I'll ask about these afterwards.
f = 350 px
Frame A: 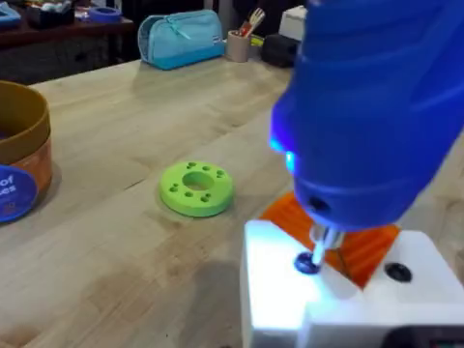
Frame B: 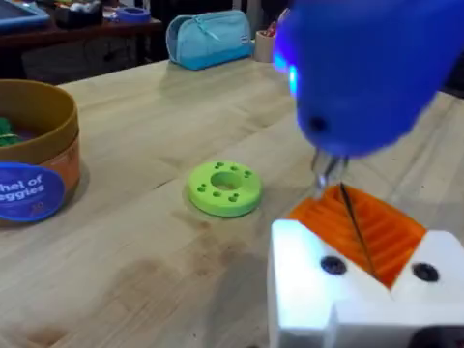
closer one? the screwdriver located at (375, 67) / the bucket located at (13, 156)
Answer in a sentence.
In the comparison between the screwdriver located at (375, 67) and the bucket located at (13, 156), the closer to the camera is the screwdriver.
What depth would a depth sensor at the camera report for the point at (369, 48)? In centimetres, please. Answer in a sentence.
Seen from the camera, the point at (369, 48) lies at a depth of 8.1 centimeters.
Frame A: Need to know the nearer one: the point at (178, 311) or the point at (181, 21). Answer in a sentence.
Of the point at (178, 311) and the point at (181, 21), the shallower in depth is the point at (178, 311).
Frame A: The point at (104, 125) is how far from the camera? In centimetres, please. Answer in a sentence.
In camera coordinates, the point at (104, 125) has a depth of 54.3 centimeters.
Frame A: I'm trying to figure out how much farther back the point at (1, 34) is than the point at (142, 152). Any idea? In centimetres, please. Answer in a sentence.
Compared with the point at (142, 152), the point at (1, 34) is farther from the lens by 57.6 centimeters.
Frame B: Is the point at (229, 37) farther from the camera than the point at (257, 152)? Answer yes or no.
Yes.
